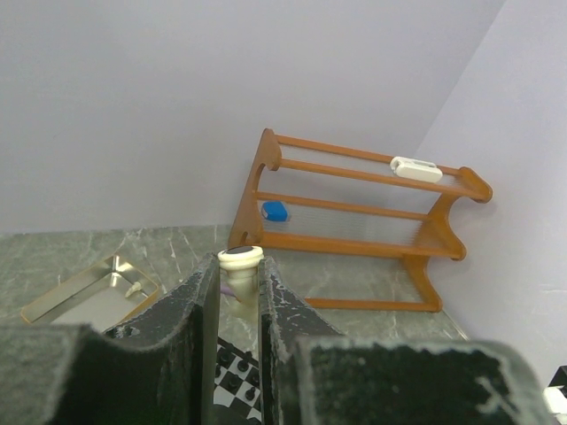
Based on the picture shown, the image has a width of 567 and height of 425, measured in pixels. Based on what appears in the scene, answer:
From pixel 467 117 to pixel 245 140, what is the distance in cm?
54.1

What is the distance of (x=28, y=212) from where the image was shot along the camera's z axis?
0.703 metres

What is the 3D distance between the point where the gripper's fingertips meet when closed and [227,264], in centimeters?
1.5

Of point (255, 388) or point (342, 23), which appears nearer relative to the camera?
point (255, 388)

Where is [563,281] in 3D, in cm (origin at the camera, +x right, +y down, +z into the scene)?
(54.8, 13.5, 78.4)

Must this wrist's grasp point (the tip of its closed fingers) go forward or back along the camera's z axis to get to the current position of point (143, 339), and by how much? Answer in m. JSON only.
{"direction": "back", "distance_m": 0.080}

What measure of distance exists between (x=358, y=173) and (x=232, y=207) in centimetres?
34.0

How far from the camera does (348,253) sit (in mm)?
980

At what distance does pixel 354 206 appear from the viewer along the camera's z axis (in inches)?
34.65

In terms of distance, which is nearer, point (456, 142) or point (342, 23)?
point (342, 23)

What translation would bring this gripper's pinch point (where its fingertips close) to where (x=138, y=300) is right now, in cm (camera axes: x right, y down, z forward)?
(-25.2, 14.4, 53.8)

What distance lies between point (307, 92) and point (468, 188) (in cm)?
40.1

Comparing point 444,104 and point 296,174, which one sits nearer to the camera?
point 296,174

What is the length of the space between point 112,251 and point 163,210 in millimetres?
143

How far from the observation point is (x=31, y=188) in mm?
677

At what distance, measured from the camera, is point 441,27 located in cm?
84.6

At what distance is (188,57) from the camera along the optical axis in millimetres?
659

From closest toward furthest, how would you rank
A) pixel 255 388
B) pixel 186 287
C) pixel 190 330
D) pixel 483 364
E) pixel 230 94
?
pixel 483 364
pixel 190 330
pixel 186 287
pixel 255 388
pixel 230 94

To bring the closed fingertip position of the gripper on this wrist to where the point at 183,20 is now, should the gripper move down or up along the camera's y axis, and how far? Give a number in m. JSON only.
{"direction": "up", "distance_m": 0.334}

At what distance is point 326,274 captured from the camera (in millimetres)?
913

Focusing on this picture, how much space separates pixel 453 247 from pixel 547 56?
0.428m

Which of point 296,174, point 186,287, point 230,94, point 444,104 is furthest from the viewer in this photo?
point 444,104

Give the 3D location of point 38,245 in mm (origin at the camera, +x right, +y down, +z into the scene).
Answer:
(-477, 65, 708)

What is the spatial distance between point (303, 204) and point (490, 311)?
505 mm

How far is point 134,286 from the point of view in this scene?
69.5 cm

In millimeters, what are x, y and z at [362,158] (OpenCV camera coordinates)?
(158, -108, 787)

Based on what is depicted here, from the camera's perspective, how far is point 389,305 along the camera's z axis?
2.907 feet
